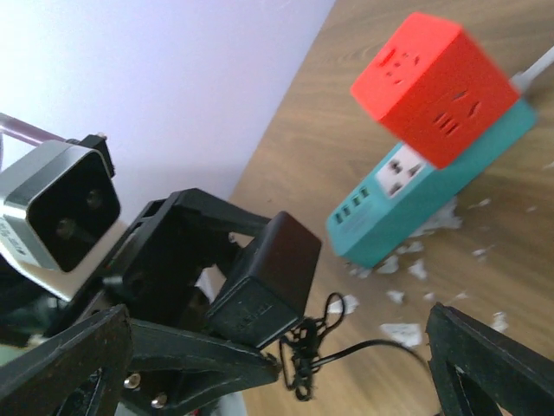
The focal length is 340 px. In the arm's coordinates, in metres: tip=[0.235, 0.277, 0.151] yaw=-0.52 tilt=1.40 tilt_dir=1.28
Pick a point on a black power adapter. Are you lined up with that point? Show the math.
Black power adapter: pixel (260, 301)
Where the gripper would land, going straight down: (531, 415)
Error right in the image ~ -0.016 m
Error up in the image ~ 0.017 m
Image right, in the arm's axes = (cos(yaw), sin(yaw)) = (cos(-0.52), sin(-0.52)) = (0.868, -0.497)
Image up, in the arm's axes = (-sin(yaw), cos(yaw)) = (0.497, 0.868)
Move = error right * image right + error up * image up = -0.016 * (0.868, -0.497) + 0.017 * (0.497, 0.868) = (-0.005, 0.023) m
New position = tip + move = (0.235, 0.277) + (-0.005, 0.023) = (0.230, 0.300) m
Length of the move = sqrt((-0.005)**2 + 0.023**2) = 0.024 m
Lined up (within 0.02 m)? 0.024 >= 0.02, so no
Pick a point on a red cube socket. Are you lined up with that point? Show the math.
Red cube socket: pixel (431, 87)
Where the gripper would land, going straight down: (531, 415)
Error right in the image ~ 0.060 m (measured in the arm's xy plane; from this camera angle, the point appears left of the landing spot)
Error up in the image ~ 0.124 m
Image right, in the arm's axes = (cos(yaw), sin(yaw)) = (cos(-0.52), sin(-0.52)) = (0.868, -0.497)
Image up, in the arm's axes = (-sin(yaw), cos(yaw)) = (0.497, 0.868)
Move = error right * image right + error up * image up = 0.060 * (0.868, -0.497) + 0.124 * (0.497, 0.868) = (0.114, 0.078) m
New position = tip + move = (0.235, 0.277) + (0.114, 0.078) = (0.349, 0.355) m
Length of the move = sqrt(0.114**2 + 0.078**2) = 0.138 m
Lined up (within 0.02 m)? 0.138 >= 0.02, so no
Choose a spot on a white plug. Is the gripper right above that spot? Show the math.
White plug: pixel (407, 164)
Where the gripper would land, going straight down: (531, 415)
Error right in the image ~ 0.012 m (measured in the arm's xy plane; from this camera angle, the point appears left of the landing spot)
Error up in the image ~ 0.152 m
Image right, in the arm's axes = (cos(yaw), sin(yaw)) = (cos(-0.52), sin(-0.52)) = (0.868, -0.497)
Image up, in the arm's axes = (-sin(yaw), cos(yaw)) = (0.497, 0.868)
Move = error right * image right + error up * image up = 0.012 * (0.868, -0.497) + 0.152 * (0.497, 0.868) = (0.086, 0.126) m
New position = tip + move = (0.235, 0.277) + (0.086, 0.126) = (0.321, 0.403) m
Length of the move = sqrt(0.086**2 + 0.126**2) = 0.153 m
Lined up (within 0.02 m)? 0.153 >= 0.02, so no
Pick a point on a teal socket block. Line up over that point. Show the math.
Teal socket block: pixel (404, 190)
Where the gripper would land, going straight down: (531, 415)
Error right in the image ~ 0.002 m
Error up in the image ~ 0.133 m
Image right, in the arm's axes = (cos(yaw), sin(yaw)) = (cos(-0.52), sin(-0.52)) = (0.868, -0.497)
Image up, in the arm's axes = (-sin(yaw), cos(yaw)) = (0.497, 0.868)
Move = error right * image right + error up * image up = 0.002 * (0.868, -0.497) + 0.133 * (0.497, 0.868) = (0.068, 0.114) m
New position = tip + move = (0.235, 0.277) + (0.068, 0.114) = (0.303, 0.391) m
Length of the move = sqrt(0.068**2 + 0.114**2) = 0.133 m
Lined up before the move (within 0.02 m)? 0.133 >= 0.02, so no
